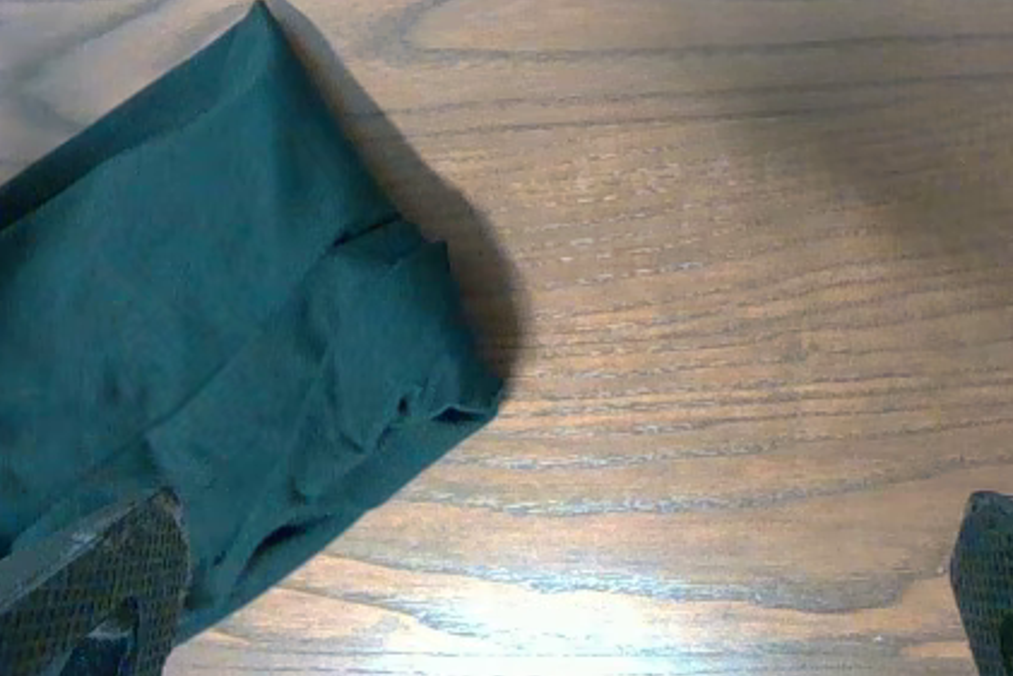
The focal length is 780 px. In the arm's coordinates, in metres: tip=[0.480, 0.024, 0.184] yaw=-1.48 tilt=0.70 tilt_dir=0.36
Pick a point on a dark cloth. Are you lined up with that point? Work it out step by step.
Dark cloth: at (172, 323)
Where the gripper would land, going straight down: (685, 494)
Gap right in the image ≈ -0.206 m
Gap up in the image ≈ 0.064 m
Image right, in the arm's axes = (cos(yaw), sin(yaw)) = (cos(-1.48), sin(-1.48)) = (0.091, -0.996)
Image up, in the arm's axes = (-sin(yaw), cos(yaw)) = (0.996, 0.091)
Move = gap right × image right + gap up × image up = -0.206 × (0.091, -0.996) + 0.064 × (0.996, 0.091) = (0.045, 0.211) m
Target = tip + move = (0.480, 0.024) + (0.045, 0.211) = (0.525, 0.235) m
Length of the move = √(0.045² + 0.211²) = 0.216 m
Lined up (within 0.02 m)? 0.216 ≥ 0.02, so no
